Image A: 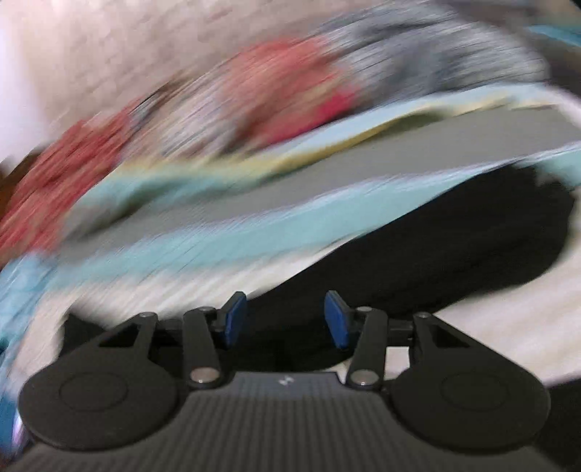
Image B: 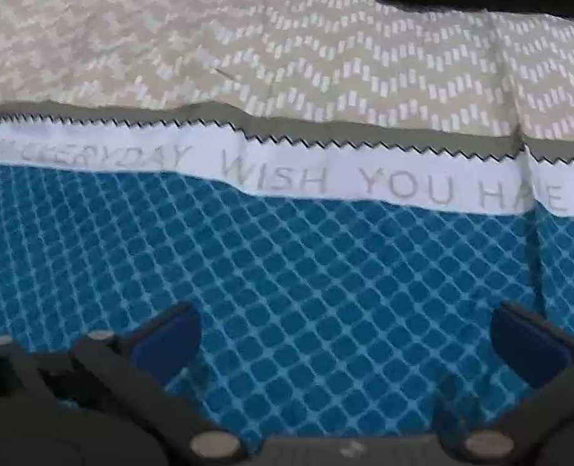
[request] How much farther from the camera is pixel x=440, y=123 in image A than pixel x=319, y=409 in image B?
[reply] 5.9 in
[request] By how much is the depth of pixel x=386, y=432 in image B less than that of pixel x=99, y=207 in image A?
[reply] 18.1 in
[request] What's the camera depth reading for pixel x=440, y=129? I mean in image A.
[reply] approx. 13.0 in
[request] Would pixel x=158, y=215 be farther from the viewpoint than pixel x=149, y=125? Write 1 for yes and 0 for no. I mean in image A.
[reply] 0
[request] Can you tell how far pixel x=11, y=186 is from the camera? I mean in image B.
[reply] approx. 11.2 in
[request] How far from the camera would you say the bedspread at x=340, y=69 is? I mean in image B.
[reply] approx. 12.5 in
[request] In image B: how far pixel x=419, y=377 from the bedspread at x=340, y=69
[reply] approx. 8.7 in
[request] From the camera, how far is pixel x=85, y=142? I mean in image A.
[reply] approx. 32.6 in
